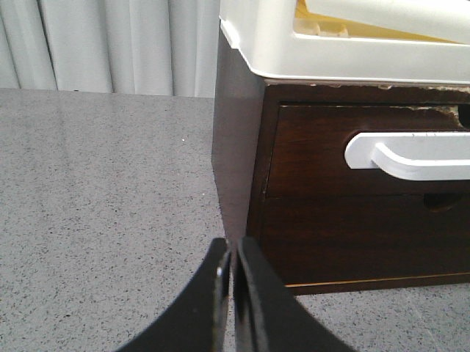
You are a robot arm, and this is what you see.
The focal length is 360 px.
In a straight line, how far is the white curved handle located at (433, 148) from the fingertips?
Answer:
22.0 centimeters
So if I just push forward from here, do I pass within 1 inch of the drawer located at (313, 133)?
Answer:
no
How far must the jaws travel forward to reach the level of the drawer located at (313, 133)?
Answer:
15.2 centimeters
